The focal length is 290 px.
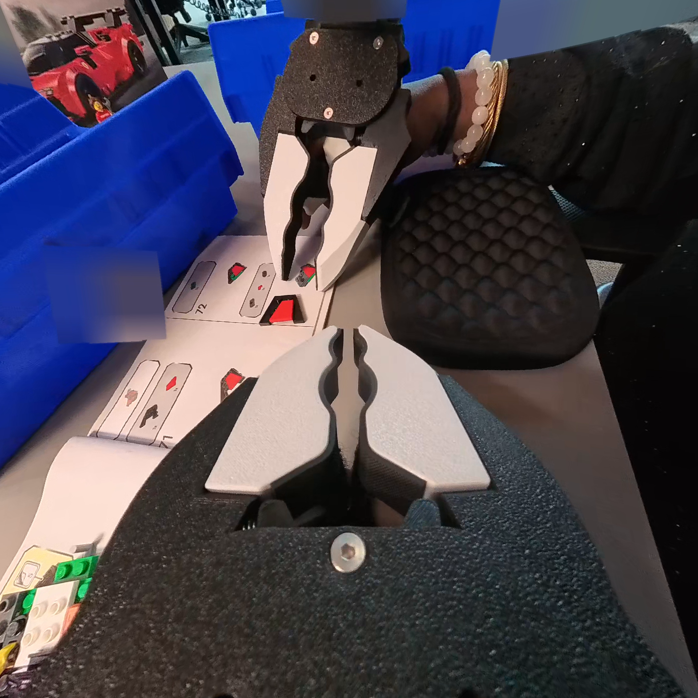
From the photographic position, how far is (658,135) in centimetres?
19.7

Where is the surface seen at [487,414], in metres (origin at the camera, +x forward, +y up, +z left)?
(0.081, -0.018, -0.038)

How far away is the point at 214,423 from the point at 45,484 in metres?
0.155

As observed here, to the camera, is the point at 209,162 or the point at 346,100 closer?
the point at 346,100

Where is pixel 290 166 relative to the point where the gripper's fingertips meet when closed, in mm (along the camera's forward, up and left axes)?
(48, 111, 38)

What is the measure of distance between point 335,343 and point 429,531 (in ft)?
0.248

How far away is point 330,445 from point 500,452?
4.1 cm

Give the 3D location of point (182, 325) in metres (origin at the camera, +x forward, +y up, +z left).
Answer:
(0.214, 0.017, 0.122)

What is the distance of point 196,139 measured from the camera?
20.9 centimetres

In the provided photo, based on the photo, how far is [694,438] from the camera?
13.0 centimetres

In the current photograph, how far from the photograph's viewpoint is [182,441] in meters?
0.074

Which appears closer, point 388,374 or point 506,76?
point 388,374

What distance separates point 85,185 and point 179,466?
0.180 metres

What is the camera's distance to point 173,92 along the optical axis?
18.3 cm

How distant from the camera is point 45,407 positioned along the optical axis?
0.182 meters

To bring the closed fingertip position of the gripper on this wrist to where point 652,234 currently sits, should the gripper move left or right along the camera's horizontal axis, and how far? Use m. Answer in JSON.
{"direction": "right", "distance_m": 0.256}

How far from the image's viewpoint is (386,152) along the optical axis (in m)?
0.173

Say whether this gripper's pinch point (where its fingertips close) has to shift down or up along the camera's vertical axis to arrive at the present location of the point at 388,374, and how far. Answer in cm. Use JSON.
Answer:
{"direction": "down", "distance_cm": 1.7}

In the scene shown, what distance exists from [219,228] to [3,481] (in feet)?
0.732

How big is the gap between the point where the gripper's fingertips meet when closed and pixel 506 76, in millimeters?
219

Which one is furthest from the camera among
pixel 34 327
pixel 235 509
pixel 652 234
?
pixel 652 234

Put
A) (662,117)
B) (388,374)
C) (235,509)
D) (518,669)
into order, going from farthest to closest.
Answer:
(662,117) → (388,374) → (235,509) → (518,669)

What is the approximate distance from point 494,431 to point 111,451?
0.191 meters

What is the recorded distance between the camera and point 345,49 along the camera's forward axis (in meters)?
0.168

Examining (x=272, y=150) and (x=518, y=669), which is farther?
(x=272, y=150)

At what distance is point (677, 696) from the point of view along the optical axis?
0.127 feet

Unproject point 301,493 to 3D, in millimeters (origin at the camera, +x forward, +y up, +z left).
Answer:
(70, -34, 11)
